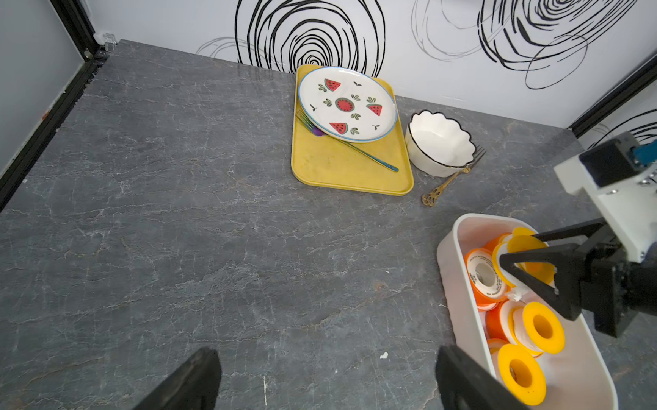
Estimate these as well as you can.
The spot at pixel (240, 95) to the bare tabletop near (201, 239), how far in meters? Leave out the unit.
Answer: 0.286
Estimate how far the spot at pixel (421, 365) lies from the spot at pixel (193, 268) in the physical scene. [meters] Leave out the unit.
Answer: 0.312
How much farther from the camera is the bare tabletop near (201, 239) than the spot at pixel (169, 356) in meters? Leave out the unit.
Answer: 0.071
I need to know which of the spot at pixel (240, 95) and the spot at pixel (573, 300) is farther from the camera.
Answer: spot at pixel (240, 95)
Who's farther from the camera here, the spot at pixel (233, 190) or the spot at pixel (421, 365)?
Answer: spot at pixel (233, 190)
